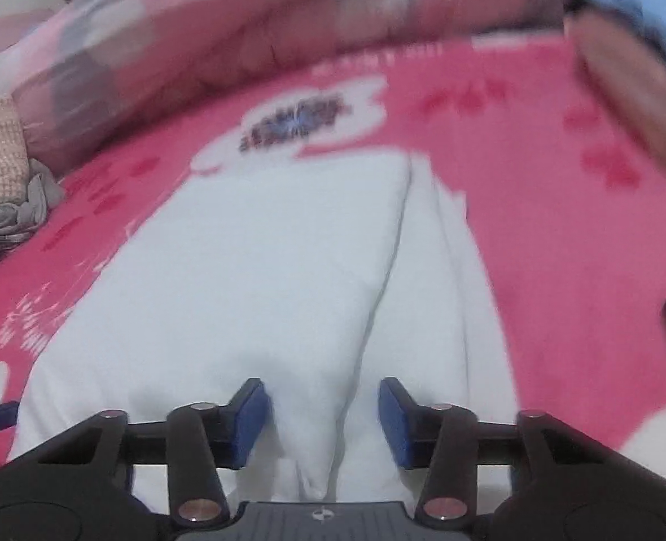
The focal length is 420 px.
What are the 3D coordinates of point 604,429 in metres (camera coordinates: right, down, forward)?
(0.115, 0.065, 0.141)

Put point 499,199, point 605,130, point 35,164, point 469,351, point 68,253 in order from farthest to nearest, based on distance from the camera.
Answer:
point 35,164 → point 68,253 → point 605,130 → point 499,199 → point 469,351

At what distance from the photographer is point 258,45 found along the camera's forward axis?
0.623 m

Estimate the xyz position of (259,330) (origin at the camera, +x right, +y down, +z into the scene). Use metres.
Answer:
(-0.029, 0.023, 0.163)

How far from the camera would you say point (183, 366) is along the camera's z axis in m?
0.159

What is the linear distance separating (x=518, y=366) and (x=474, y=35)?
0.613 metres

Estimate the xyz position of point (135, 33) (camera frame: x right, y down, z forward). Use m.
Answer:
(-0.304, -0.375, 0.528)

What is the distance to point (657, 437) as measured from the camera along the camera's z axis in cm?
12.8

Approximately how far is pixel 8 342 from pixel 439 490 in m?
0.424

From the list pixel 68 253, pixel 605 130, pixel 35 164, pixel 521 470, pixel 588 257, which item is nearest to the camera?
pixel 521 470

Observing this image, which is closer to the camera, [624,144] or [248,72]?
[624,144]

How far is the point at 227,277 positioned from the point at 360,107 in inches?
13.87

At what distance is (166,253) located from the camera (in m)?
0.226

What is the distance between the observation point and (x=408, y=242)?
0.720ft

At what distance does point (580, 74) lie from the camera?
420 millimetres

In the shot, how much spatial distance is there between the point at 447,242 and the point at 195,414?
0.173m

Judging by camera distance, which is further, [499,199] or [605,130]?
[605,130]

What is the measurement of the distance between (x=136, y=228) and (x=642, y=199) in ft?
1.503

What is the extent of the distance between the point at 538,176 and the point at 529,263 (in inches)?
3.96

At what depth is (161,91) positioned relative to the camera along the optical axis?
651 mm

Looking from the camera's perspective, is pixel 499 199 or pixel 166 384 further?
pixel 499 199

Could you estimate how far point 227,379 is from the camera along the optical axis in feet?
0.491

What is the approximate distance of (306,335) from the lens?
15.5 cm
